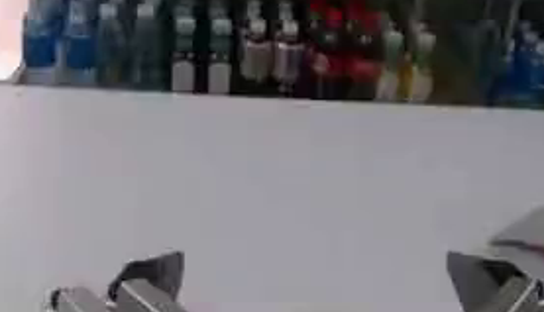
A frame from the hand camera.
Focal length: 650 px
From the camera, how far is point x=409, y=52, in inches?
54.6 inches
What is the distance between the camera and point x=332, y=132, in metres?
0.515 metres
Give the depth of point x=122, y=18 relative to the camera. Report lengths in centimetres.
127.6 centimetres
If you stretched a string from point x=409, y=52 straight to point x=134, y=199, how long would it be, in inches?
42.3 inches
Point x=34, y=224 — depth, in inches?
15.2 inches
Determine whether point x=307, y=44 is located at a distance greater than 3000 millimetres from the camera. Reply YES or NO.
NO
